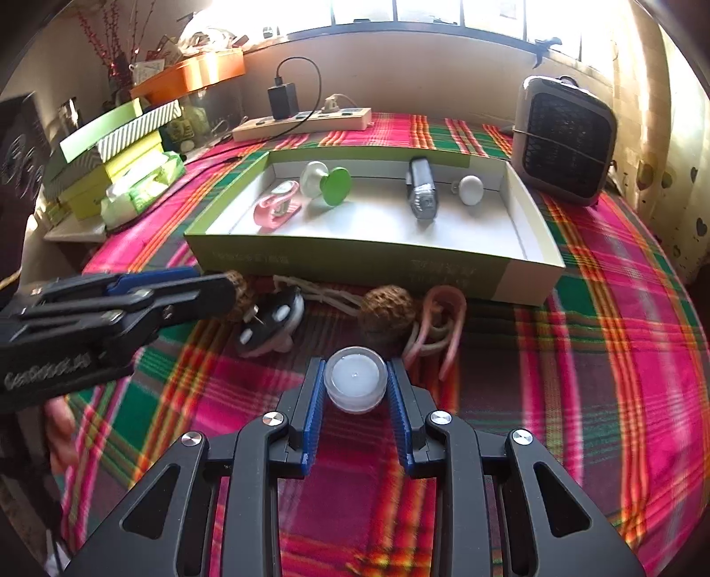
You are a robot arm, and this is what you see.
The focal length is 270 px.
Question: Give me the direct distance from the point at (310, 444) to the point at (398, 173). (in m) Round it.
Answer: A string stretched from the point at (310, 444) to the point at (398, 173) would measure 0.24 meters.

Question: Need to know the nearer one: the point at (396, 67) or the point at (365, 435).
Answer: Between the point at (365, 435) and the point at (396, 67), the nearer to the camera turns out to be the point at (365, 435).

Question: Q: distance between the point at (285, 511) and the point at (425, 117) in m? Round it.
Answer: The straight-line distance between the point at (285, 511) and the point at (425, 117) is 0.58 meters.

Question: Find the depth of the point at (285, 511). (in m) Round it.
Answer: Seen from the camera, the point at (285, 511) lies at a depth of 0.09 meters.

